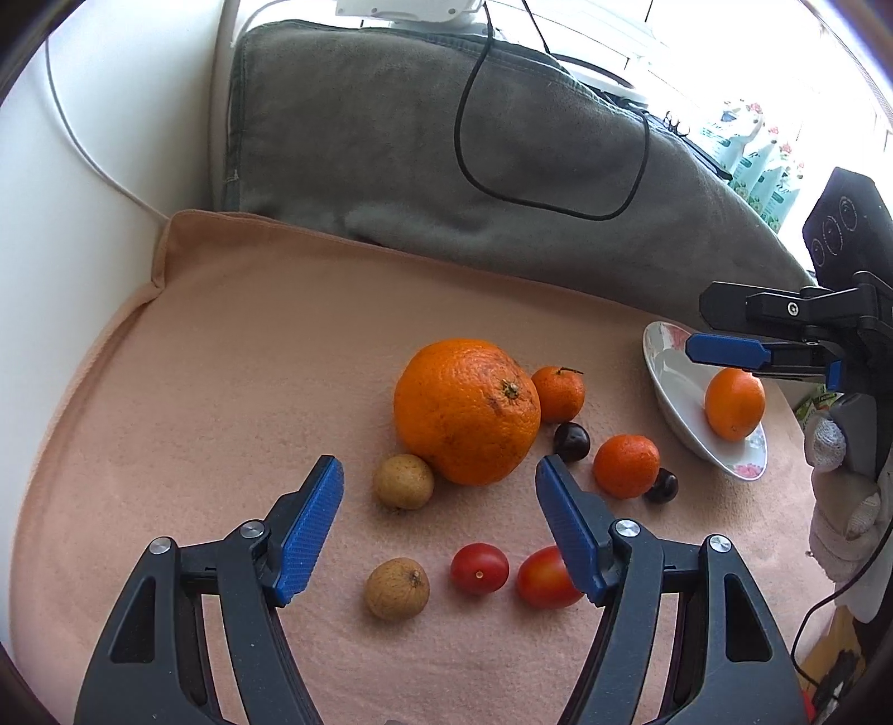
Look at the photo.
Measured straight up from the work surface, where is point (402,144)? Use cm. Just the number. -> 10.0
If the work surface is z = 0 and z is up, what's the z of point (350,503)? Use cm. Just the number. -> 0.0
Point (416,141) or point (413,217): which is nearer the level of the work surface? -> point (413,217)
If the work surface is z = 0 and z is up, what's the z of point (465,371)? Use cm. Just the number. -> 4.9
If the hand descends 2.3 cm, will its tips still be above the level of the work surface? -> yes
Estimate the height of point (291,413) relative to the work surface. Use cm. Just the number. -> 0.0
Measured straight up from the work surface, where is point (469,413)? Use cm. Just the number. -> 4.3
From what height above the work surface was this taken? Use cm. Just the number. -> 15.3
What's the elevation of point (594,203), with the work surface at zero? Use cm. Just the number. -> 10.1
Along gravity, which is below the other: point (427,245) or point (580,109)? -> point (427,245)
